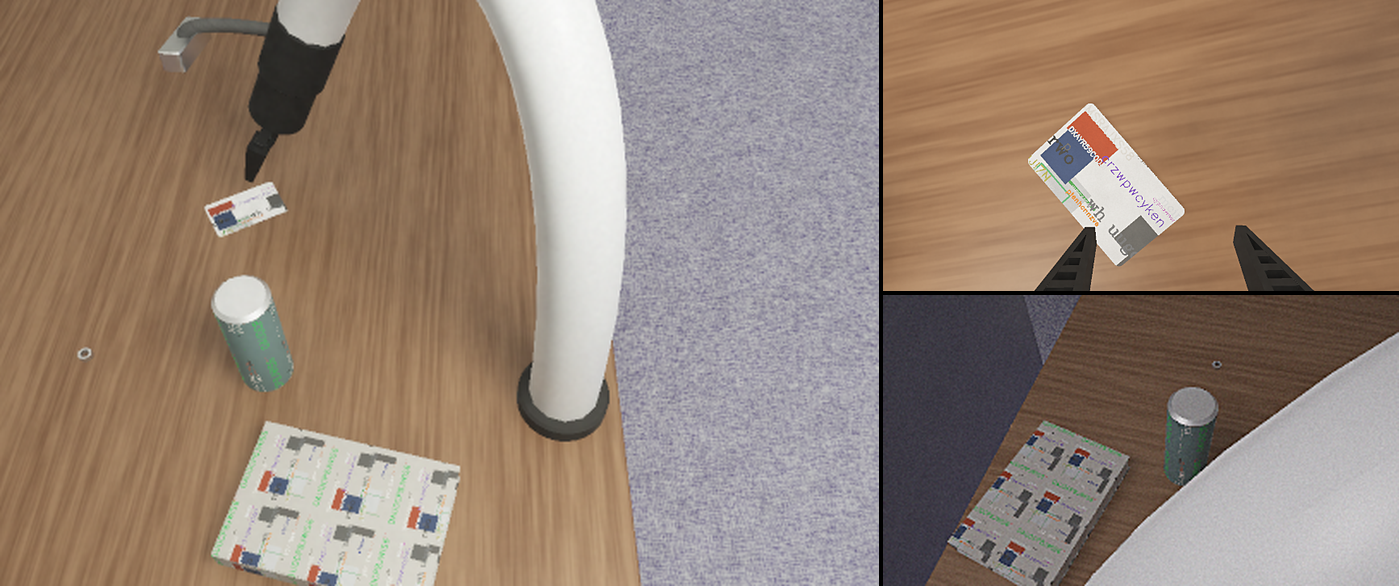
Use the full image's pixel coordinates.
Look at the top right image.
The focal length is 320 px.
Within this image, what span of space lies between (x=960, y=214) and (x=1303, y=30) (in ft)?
0.76

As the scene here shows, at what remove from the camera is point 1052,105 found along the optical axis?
18.9cm

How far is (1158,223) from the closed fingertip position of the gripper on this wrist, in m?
0.05

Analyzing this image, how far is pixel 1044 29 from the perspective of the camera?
187mm

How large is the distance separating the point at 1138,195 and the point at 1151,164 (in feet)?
0.07

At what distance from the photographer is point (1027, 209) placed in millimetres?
195

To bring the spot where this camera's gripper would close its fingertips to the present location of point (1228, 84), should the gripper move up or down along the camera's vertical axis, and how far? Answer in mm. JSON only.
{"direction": "up", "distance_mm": 74}

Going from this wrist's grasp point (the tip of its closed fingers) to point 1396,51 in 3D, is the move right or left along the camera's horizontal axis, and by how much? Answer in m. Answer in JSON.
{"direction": "right", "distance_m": 0.127}

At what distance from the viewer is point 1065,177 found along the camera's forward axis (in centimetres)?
19.0

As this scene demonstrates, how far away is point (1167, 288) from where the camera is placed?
7.45 inches

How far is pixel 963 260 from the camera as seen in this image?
7.89 inches

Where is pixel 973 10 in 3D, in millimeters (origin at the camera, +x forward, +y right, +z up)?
(190, -101, 81)

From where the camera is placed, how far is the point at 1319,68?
17.4cm

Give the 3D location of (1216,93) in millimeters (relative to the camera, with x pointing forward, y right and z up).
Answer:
(180, 43, 30)

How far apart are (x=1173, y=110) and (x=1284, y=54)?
0.07 meters

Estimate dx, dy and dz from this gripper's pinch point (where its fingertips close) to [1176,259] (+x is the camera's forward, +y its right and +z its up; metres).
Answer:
(0.047, 0.010, -0.028)

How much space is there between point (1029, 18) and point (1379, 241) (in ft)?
0.78

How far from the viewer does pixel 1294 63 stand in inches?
6.89

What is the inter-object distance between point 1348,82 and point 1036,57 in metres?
0.18

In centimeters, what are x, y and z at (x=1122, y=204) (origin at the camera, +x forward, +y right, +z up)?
(18.8, -1.1, -3.5)

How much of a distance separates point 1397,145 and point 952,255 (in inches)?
10.67

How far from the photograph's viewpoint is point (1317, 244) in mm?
180
